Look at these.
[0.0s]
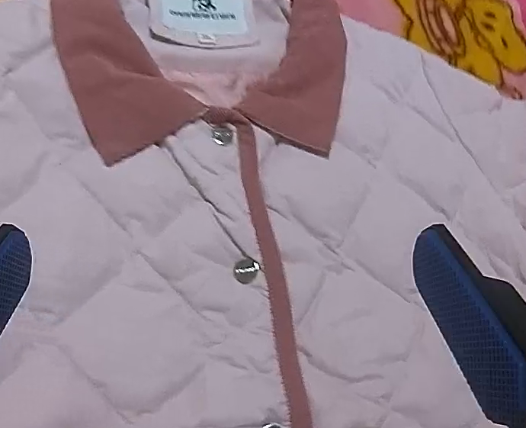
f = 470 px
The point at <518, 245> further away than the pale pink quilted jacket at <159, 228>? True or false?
true
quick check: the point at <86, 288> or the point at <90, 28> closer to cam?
the point at <86, 288>
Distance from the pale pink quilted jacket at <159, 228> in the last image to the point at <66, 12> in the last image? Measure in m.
0.167m
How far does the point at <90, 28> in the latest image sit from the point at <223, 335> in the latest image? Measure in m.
0.218m
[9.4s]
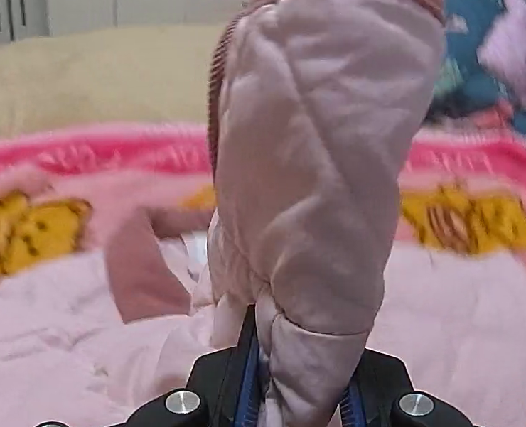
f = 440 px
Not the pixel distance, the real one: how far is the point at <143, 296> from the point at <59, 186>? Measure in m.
0.266m
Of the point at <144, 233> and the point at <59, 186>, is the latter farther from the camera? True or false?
true
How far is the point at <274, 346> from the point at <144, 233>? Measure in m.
0.334m
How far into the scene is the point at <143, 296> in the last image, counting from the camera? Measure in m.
0.350m
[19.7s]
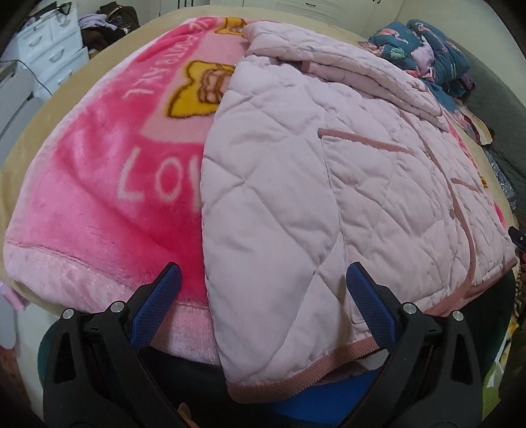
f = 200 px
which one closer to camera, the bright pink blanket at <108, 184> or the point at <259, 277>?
the point at <259, 277>
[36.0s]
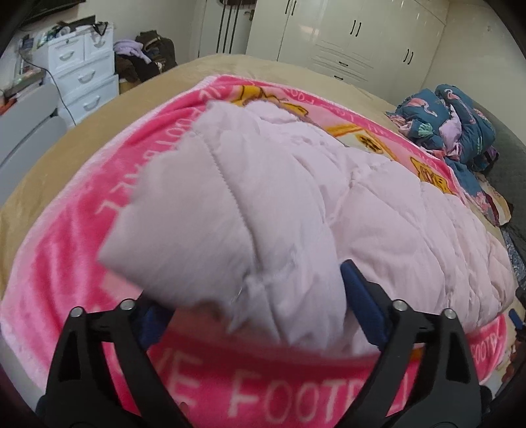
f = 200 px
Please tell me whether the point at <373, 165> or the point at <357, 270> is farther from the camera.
the point at <373, 165>
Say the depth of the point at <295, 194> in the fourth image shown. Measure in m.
0.103m
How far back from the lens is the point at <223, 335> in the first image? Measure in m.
0.259m
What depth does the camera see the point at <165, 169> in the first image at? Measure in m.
0.287m
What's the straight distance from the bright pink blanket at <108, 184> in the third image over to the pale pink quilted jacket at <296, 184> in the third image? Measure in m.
0.150m
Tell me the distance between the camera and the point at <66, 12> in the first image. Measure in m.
0.287m
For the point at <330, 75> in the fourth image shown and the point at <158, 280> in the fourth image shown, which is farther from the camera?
the point at <330, 75> in the fourth image shown
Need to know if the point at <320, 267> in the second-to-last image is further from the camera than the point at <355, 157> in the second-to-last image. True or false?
false
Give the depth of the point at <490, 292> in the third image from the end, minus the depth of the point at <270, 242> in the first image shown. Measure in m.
0.052m
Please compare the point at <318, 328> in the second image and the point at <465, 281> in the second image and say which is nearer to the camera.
the point at <318, 328> in the second image
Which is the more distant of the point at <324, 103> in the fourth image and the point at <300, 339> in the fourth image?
the point at <324, 103> in the fourth image
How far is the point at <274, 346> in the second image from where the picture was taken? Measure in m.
0.086m
